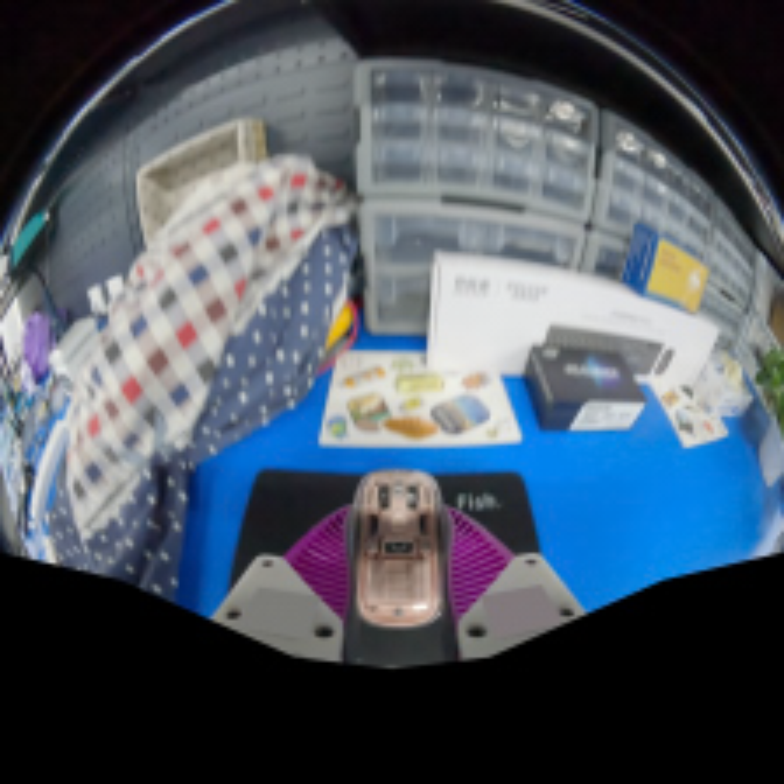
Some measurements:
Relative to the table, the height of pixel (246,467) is 0.0 in.
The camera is 10.0 in above the table.
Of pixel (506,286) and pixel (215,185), pixel (506,286) is lower.
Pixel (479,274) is 5.3 in above the table.
